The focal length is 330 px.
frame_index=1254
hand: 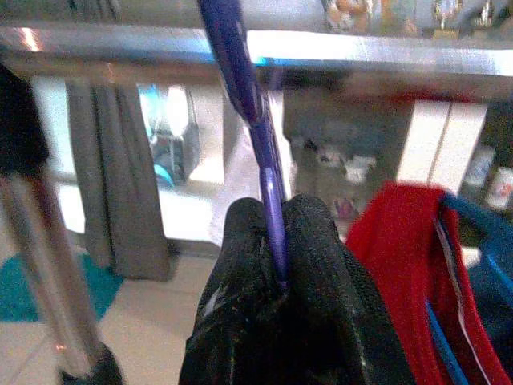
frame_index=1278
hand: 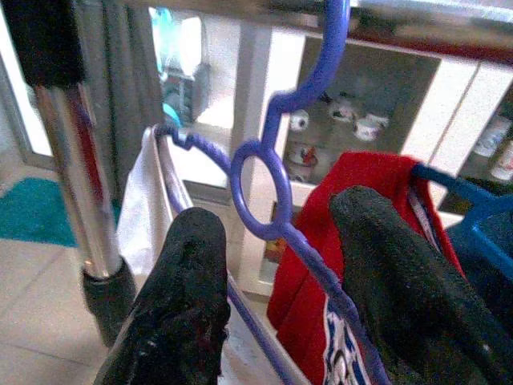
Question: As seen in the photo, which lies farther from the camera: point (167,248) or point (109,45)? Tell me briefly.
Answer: Point (109,45).

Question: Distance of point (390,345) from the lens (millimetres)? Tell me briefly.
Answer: 64 millimetres.

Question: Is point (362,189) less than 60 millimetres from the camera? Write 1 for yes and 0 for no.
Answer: 0

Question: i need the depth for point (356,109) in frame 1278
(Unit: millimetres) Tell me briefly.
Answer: That's 768 millimetres.

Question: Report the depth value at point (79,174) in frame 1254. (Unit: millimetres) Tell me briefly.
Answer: The camera is 995 millimetres from point (79,174) in frame 1254.

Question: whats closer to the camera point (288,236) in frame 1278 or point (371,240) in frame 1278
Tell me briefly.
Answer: That would be point (371,240) in frame 1278.

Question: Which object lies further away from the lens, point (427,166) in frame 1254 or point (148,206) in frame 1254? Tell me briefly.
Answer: It's point (148,206) in frame 1254.

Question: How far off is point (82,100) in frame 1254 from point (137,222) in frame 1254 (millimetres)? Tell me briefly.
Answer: Estimated: 405 millimetres.

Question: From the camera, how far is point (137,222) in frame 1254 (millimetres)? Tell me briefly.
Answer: Maybe 1068 millimetres.

